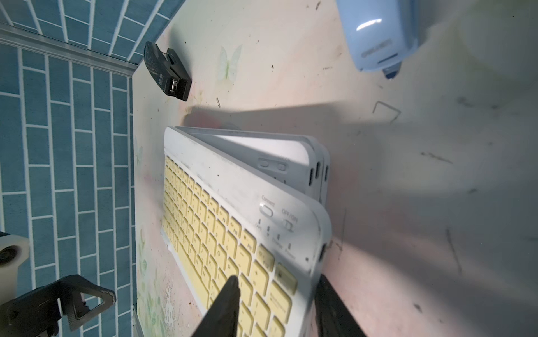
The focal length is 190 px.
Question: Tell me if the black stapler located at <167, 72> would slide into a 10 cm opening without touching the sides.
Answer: Yes.

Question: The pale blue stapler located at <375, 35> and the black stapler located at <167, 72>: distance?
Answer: 26.1 cm.

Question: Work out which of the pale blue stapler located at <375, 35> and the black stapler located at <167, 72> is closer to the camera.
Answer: The pale blue stapler.

